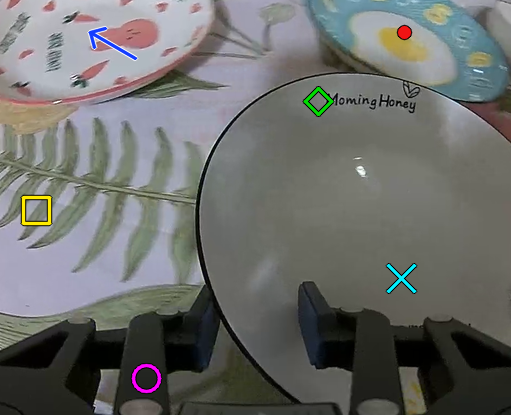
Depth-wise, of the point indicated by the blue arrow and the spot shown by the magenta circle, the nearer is the spot shown by the magenta circle.
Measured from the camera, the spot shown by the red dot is 364 mm away.
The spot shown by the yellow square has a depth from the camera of 220 mm.
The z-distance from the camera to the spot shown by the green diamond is 214 mm.
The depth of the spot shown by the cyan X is 192 mm.
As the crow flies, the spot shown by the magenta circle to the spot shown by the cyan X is 153 mm.
